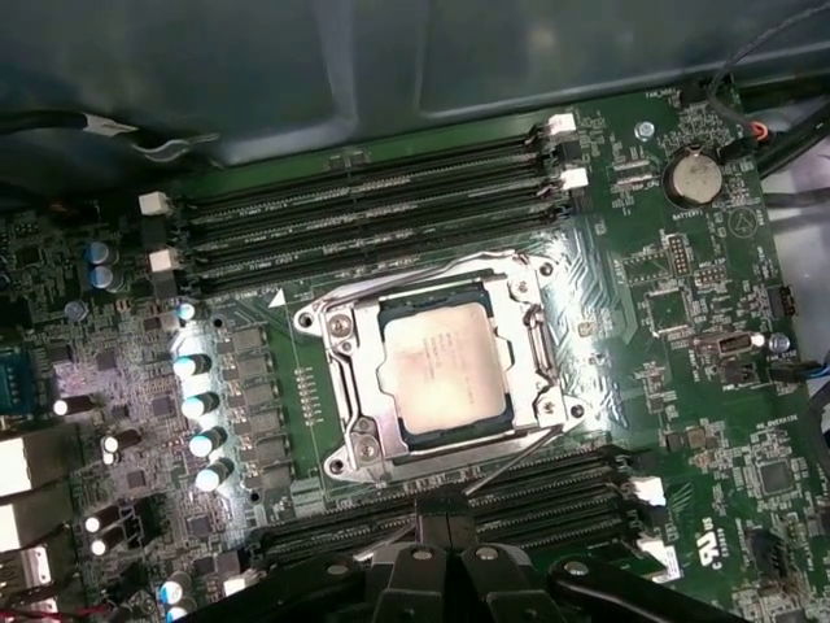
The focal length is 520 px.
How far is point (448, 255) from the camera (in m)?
0.197
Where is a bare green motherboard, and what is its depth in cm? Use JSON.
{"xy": [638, 236], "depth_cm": 20.3}
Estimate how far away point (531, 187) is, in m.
0.196
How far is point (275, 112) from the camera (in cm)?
16.8
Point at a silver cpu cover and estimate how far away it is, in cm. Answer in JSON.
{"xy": [433, 370], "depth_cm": 18.8}
